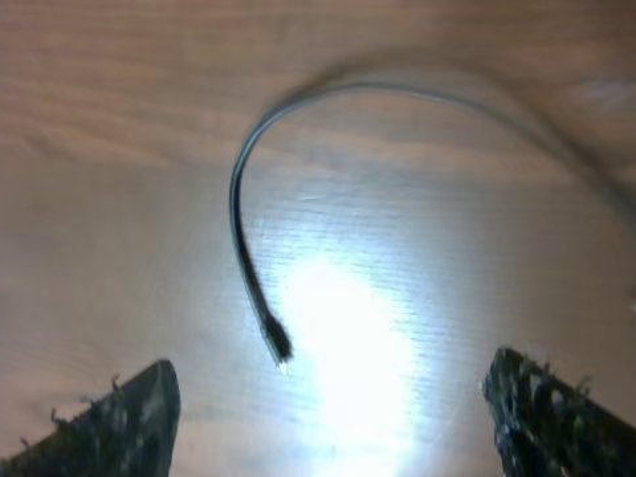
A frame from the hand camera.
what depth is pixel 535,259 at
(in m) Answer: That's 0.217m.
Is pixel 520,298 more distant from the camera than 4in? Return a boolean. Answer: true
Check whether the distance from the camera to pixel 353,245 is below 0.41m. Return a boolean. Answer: true
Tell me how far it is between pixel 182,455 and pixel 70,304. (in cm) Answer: Close to 14.4cm.
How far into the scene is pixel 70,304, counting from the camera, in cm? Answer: Roughly 30.9cm.
